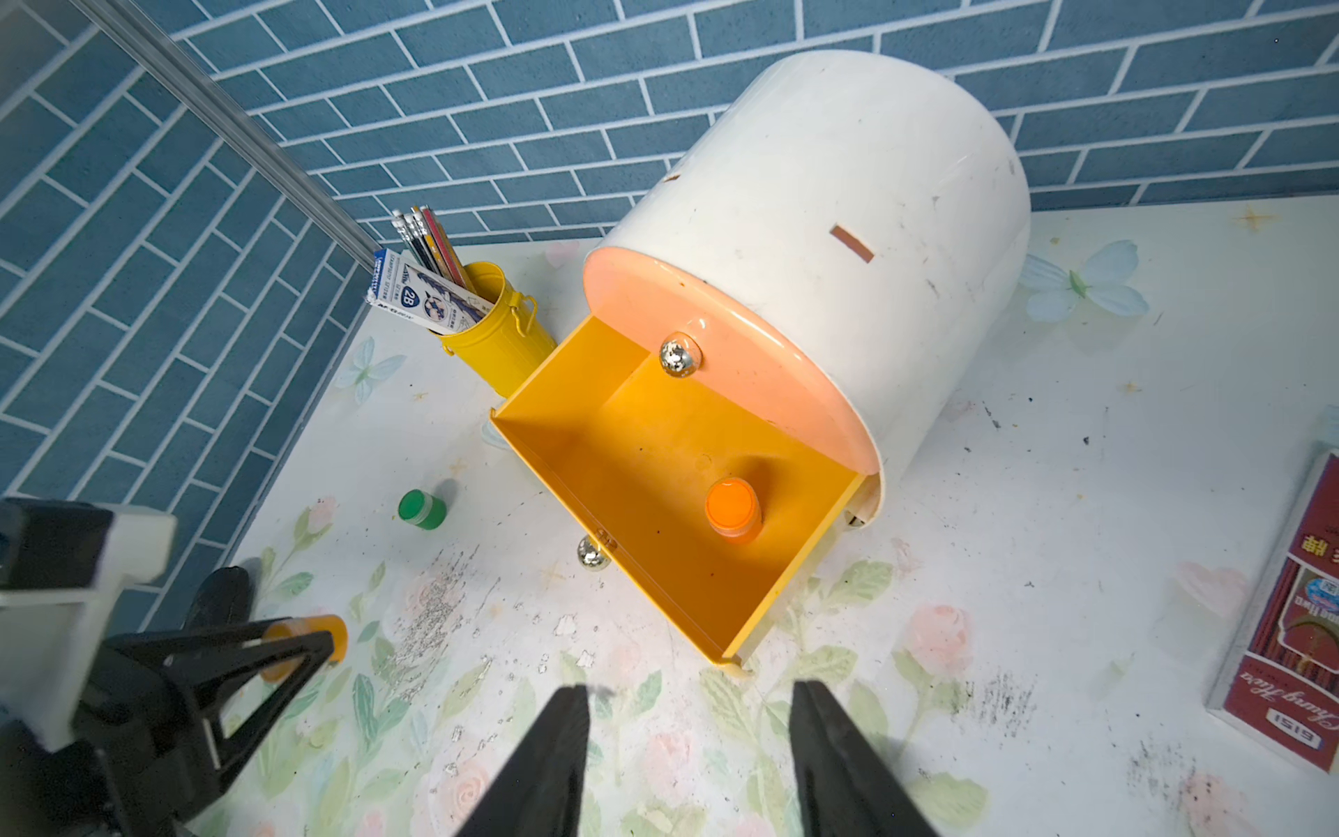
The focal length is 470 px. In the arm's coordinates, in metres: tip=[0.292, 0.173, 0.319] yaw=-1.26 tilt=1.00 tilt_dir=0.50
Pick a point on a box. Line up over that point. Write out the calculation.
Box: at (411, 291)
Going straight down, the gripper lands at: (795, 712)
Error right in the picture ≈ -0.297 m
Error up in the picture ≈ 0.311 m
Picture right, in the arm's axes = (cos(yaw), sin(yaw)) = (cos(-1.26), sin(-1.26)) = (0.306, -0.952)
Picture up, in the arm's axes = (-sin(yaw), cos(yaw)) = (0.952, 0.306)
Move = error right × picture right + error up × picture up = -0.297 × (0.306, -0.952) + 0.311 × (0.952, 0.306) = (0.205, 0.378) m
Goal = tip + move = (0.292, 0.173) + (0.205, 0.378) = (0.497, 0.551) m
Distance to move = √(0.205² + 0.378²) = 0.430 m
Lined up to begin with (within 0.02 m)? 0.430 ≥ 0.02, so no
